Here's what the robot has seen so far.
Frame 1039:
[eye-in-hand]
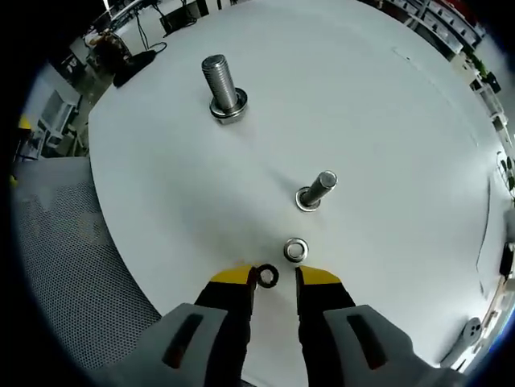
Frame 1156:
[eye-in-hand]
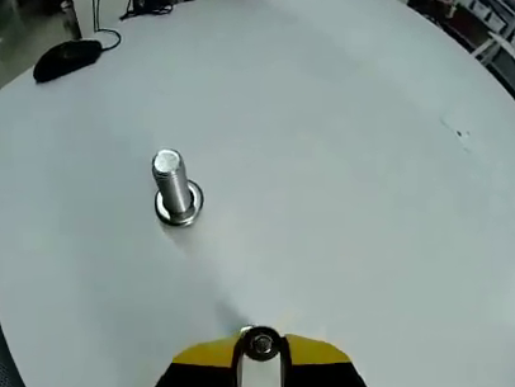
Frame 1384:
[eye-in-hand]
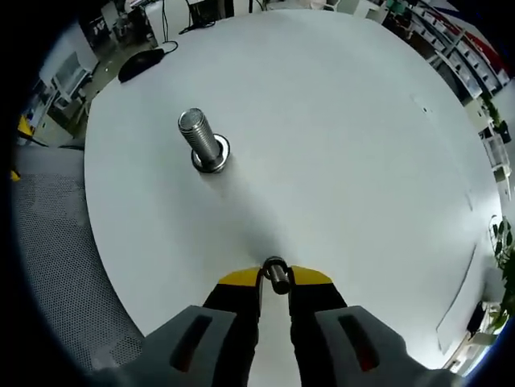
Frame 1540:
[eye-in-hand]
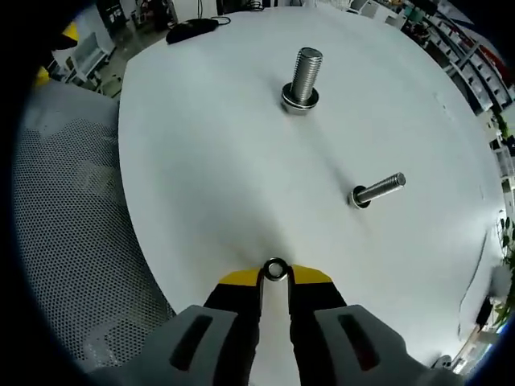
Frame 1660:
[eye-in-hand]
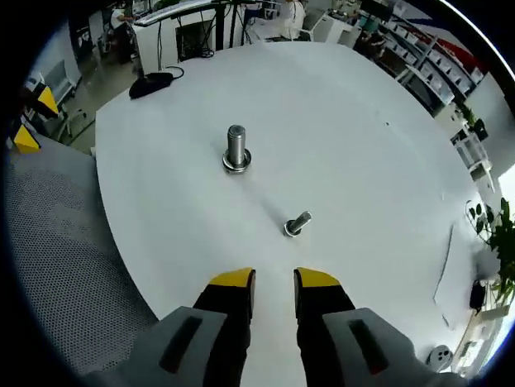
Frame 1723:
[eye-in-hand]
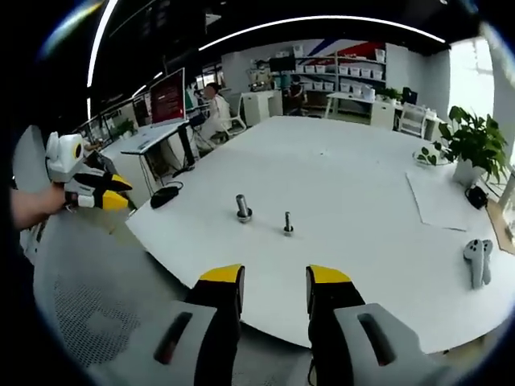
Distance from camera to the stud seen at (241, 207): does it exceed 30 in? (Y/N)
N
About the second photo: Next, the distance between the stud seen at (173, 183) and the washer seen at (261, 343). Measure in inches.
about 3.9 in
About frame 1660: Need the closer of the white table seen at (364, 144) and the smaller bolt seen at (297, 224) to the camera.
the smaller bolt
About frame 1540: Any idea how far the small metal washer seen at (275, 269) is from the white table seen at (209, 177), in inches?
about 3.5 in
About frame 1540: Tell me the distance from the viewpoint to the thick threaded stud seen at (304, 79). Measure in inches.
about 4.3 in
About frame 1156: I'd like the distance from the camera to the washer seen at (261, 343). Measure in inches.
about 4.3 in
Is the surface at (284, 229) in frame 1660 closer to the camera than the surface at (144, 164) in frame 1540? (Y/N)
N
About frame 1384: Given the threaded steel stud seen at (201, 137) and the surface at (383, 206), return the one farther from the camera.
the surface at (383, 206)
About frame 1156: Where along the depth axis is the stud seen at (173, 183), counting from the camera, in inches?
about 5.9 in
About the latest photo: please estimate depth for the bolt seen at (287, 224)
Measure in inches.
about 13.0 in
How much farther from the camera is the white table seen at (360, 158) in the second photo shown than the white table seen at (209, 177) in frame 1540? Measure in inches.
4.6 in
